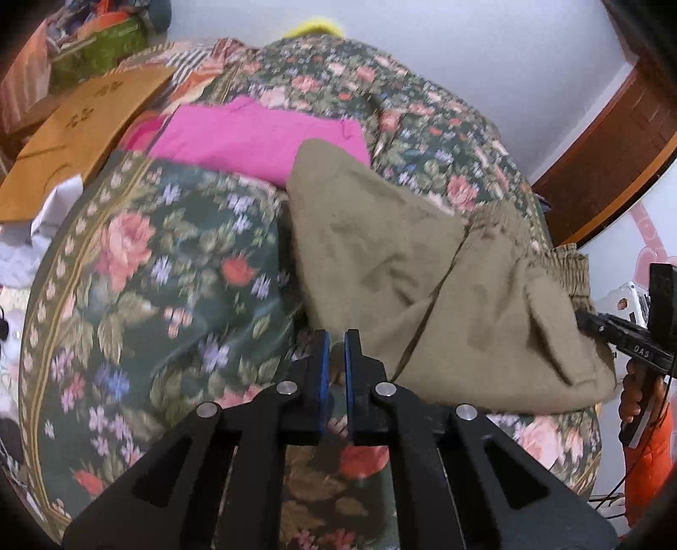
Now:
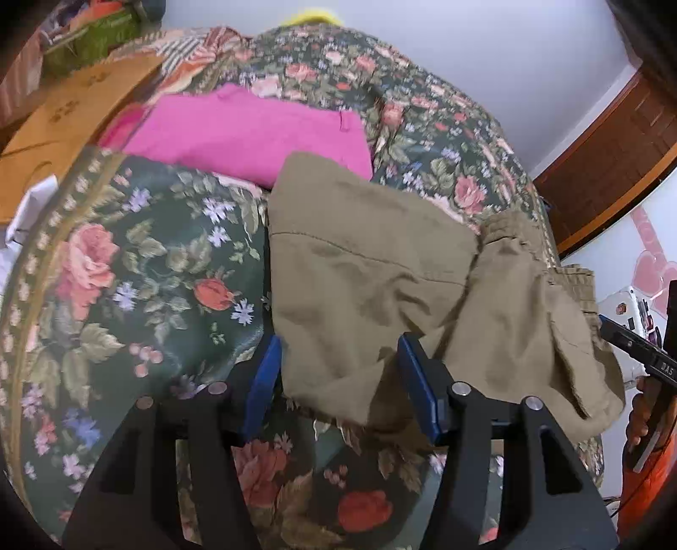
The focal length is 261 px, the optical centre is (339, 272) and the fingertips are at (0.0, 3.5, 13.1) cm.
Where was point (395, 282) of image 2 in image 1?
[390, 261]
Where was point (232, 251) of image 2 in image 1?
[252, 237]
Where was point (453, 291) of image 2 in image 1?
[439, 270]
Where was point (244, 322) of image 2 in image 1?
[263, 293]
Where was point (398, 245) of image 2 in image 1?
[396, 231]
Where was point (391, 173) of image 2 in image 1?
[388, 174]
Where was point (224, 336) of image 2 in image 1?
[245, 304]
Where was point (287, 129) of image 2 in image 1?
[295, 137]
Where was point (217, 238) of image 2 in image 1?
[240, 226]
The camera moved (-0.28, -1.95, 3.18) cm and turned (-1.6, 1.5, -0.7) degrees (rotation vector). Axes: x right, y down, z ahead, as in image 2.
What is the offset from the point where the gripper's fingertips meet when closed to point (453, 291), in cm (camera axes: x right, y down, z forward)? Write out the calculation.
Match in image 1: (439, 270)
Lens distortion: too large to triangulate
Depth ≈ 15.2 cm
Right of the camera ≈ 7.1 cm
Down from the camera ≈ 1.2 cm
Offset = (right, down, depth) - fingertips = (7.1, 1.2, 15.2) - (0.0, 3.5, 13.1) = (7.1, -2.3, 2.1) cm
Would closing now pinch that exact spot? no
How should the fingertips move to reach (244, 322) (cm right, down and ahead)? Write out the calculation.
Match in image 1: (263, 293)
Lens distortion: small
Corrected for the turn = (263, 293) rotated by (1.6, -1.5, 0.7) degrees = (255, 285)
Disparity in y = 285 - 322 = -37 px
Pixels from centre = 285 - 272 = 13 px
Depth = (focal length * move down - pixels from centre * move ahead) / disparity = (261 * (-1.95) - 13 * 3.18) / (-37) = (-508.95 - 41.34) / (-37) = -550.29 / (-37) = 14.9 cm
Right of the camera ≈ -5.8 cm
Down from the camera ≈ 3.0 cm
Offset = (right, down, depth) - fingertips = (-5.8, 3.0, 14.9) - (0.0, 3.5, 13.1) = (-5.8, -0.5, 1.8) cm
Would closing now pinch that exact spot? no
